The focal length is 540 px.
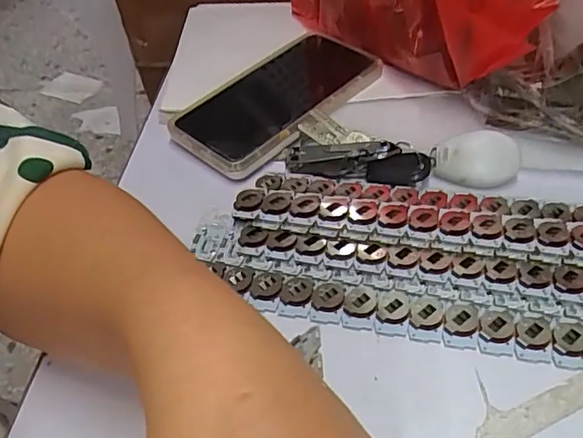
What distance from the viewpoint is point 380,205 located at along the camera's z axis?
1.088 feet

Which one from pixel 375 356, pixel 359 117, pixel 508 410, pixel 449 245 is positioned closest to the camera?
pixel 508 410

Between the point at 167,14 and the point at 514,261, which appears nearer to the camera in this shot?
the point at 514,261

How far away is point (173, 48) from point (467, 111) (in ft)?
1.25

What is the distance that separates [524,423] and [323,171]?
0.650 ft

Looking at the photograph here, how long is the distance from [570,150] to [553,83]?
5.3 cm

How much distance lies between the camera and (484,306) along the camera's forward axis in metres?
0.29

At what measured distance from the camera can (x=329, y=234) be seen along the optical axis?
12.78 inches

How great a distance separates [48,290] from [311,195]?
0.568 feet

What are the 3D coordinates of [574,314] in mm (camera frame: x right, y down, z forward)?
(149, 50, 283)

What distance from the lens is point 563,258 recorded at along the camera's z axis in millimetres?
297

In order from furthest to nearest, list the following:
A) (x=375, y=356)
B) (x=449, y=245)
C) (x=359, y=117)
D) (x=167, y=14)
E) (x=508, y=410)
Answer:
(x=167, y=14) → (x=359, y=117) → (x=449, y=245) → (x=375, y=356) → (x=508, y=410)

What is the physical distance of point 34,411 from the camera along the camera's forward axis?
274 mm

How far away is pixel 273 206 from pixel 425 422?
15.3 centimetres

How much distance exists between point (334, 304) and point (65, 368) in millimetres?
149

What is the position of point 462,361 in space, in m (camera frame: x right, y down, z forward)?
(0.087, 0.073, 0.275)

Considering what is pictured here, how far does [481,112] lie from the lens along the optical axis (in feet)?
1.26

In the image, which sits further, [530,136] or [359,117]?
[359,117]

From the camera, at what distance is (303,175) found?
14.75 inches

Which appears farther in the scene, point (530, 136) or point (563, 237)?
point (530, 136)

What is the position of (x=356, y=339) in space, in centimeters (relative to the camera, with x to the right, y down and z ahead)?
(3.5, 6.4, 28.9)

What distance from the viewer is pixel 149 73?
0.67 meters

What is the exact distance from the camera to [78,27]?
7.454ft
